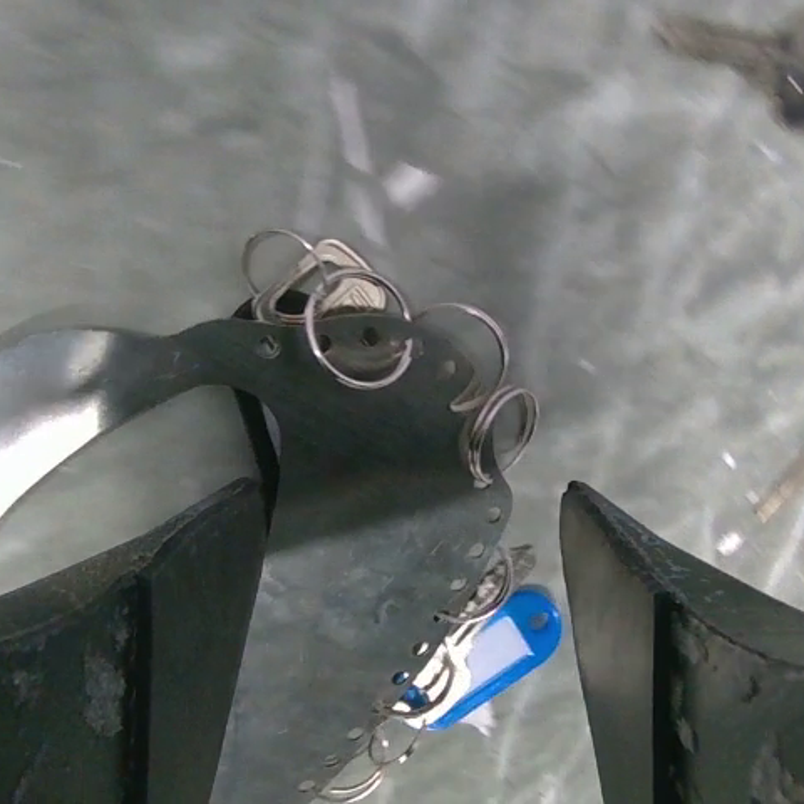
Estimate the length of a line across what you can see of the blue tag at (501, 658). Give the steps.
Actual span ≈ 4.6 cm
Endpoints: (438, 729), (553, 601)
Span in the image = √((553 - 438)² + (729 - 601)²) = 172 px
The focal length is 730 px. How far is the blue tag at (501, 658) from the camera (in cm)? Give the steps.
Depth = focal length · actual span / span in the image = 730 · 4.6 / 172 = 19.5 cm
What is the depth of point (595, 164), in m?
0.152
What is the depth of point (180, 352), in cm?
13.4
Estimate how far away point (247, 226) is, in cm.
13.2
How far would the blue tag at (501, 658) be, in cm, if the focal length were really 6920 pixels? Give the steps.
Depth = focal length · actual span / span in the image = 6920 · 4.6 / 172 = 185.1 cm
